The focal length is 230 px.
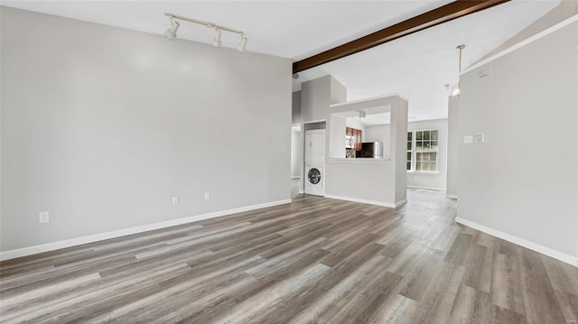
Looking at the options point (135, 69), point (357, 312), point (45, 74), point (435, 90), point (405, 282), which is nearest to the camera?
point (357, 312)

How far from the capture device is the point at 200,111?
386cm

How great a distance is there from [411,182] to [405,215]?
566cm

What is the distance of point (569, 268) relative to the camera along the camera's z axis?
2.28 m

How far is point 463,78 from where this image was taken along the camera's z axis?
149 inches

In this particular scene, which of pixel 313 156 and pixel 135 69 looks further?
pixel 313 156

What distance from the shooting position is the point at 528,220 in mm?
2809

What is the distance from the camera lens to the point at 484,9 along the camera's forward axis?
9.86 feet

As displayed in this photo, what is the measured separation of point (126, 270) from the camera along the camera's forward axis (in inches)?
87.8

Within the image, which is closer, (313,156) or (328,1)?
(328,1)

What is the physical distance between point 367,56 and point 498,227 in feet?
12.1

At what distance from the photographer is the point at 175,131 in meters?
3.62

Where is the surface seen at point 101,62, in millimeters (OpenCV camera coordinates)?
(-2478, -1314, 3035)

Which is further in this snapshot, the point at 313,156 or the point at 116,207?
the point at 313,156

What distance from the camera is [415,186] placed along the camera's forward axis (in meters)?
9.14

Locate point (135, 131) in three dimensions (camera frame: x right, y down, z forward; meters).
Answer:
(-2.20, -0.44, 3.28)

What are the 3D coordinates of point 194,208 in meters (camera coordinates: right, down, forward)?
(-1.59, 0.79, 3.86)

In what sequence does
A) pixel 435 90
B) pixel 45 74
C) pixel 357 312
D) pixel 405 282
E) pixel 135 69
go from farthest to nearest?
pixel 435 90 > pixel 135 69 > pixel 45 74 > pixel 405 282 > pixel 357 312

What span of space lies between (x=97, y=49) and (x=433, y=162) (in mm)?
10218

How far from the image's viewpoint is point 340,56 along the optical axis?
450 centimetres

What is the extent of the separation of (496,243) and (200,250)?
369 cm

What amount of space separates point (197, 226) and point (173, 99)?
2017 mm

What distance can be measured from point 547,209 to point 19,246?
606 cm
